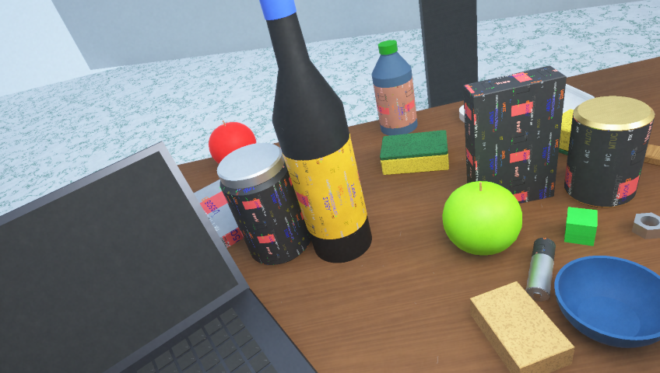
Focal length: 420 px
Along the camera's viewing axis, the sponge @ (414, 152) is 61.1cm out.
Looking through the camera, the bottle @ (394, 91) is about 68.0cm away.
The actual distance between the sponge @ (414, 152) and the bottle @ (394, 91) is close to 12.8cm.
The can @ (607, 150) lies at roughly 44.4cm from the camera.
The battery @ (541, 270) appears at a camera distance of 41.3cm.
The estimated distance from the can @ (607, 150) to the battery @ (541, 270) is 15.1cm.
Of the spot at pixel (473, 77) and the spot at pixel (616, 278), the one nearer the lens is the spot at pixel (616, 278).
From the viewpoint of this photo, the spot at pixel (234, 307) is 47.3cm away.
